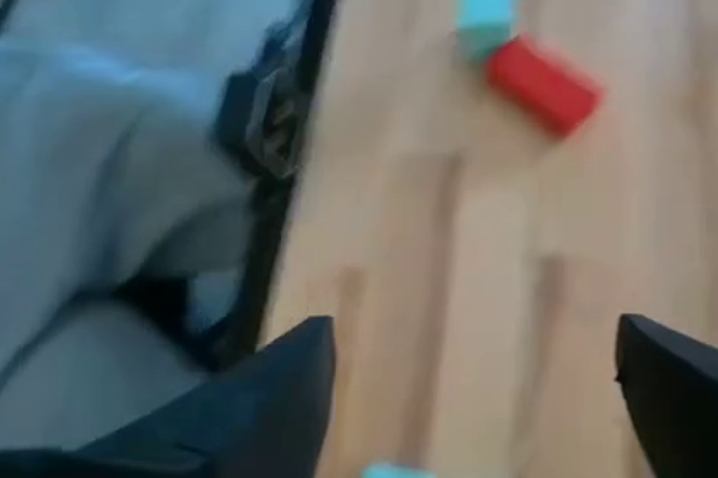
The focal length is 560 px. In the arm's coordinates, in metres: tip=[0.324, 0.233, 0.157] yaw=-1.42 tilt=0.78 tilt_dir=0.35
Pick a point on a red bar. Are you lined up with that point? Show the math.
Red bar: at (544, 83)
Spot straight below the gripper: (520, 418)
Offset right in the image ≈ 0.024 m
Offset up in the image ≈ 0.172 m
Image right, in the arm's axes = (cos(yaw), sin(yaw)) = (cos(-1.42), sin(-1.42)) = (0.150, -0.989)
Image up, in the arm's axes = (-sin(yaw), cos(yaw)) = (0.989, 0.150)
Move = offset right × image right + offset up × image up = 0.024 × (0.150, -0.989) + 0.172 × (0.989, 0.150) = (0.174, 0.002) m
New position = tip + move = (0.324, 0.233) + (0.174, 0.002) = (0.498, 0.235) m
Length of the move = √(0.174² + 0.002²) = 0.174 m
Lined up (within 0.02 m)? 0.174 ≥ 0.02, so no
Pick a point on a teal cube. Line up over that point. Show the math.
Teal cube: at (484, 11)
Spot straight below the gripper: (520, 418)
Offset right in the image ≈ -0.004 m
Offset up in the image ≈ 0.211 m
Image right, in the arm's axes = (cos(yaw), sin(yaw)) = (cos(-1.42), sin(-1.42)) = (0.150, -0.989)
Image up, in the arm's axes = (-sin(yaw), cos(yaw)) = (0.989, 0.150)
Move = offset right × image right + offset up × image up = -0.004 × (0.150, -0.989) + 0.211 × (0.989, 0.150) = (0.208, 0.036) m
New position = tip + move = (0.324, 0.233) + (0.208, 0.036) = (0.532, 0.269) m
Length of the move = √(0.208² + 0.036²) = 0.211 m
Lined up before moving (within 0.02 m)? 0.211 ≥ 0.02, so no
